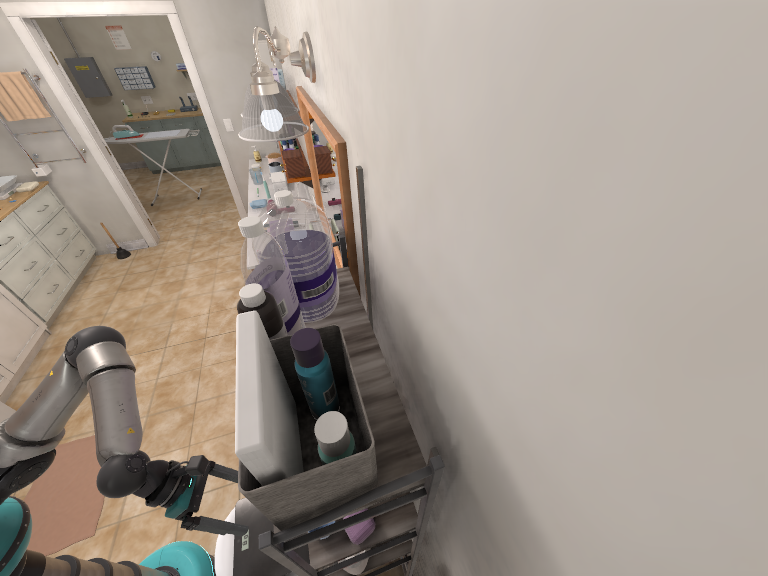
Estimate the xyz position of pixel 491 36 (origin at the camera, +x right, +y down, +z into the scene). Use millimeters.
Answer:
(69, -162, 197)

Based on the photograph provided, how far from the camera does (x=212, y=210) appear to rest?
14.242 feet

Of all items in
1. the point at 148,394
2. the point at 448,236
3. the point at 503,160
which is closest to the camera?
the point at 503,160

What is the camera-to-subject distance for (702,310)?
12.1 cm

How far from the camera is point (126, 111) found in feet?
15.873

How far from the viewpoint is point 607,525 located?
19.4 centimetres

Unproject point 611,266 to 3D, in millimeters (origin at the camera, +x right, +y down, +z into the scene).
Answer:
(114, -11, 153)

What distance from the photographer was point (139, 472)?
498 millimetres

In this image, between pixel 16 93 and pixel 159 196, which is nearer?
pixel 16 93

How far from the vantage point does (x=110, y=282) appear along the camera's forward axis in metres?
3.161

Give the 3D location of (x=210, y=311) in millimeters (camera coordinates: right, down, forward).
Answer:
(-1593, 216, 2813)

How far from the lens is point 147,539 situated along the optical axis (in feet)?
5.157

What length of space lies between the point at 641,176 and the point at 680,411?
0.106 metres

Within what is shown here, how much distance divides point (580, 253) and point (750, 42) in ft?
0.308

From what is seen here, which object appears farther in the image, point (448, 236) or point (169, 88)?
point (169, 88)

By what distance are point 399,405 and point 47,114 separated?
155.21 inches

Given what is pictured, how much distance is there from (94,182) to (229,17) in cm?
208.9

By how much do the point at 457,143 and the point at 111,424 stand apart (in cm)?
68.2

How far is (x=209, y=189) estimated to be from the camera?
16.065 feet

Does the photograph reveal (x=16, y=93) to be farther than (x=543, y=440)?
Yes

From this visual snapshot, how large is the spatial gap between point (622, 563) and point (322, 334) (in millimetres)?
405

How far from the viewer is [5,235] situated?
7.969ft

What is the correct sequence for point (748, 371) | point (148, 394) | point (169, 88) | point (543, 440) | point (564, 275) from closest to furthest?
point (748, 371), point (564, 275), point (543, 440), point (148, 394), point (169, 88)
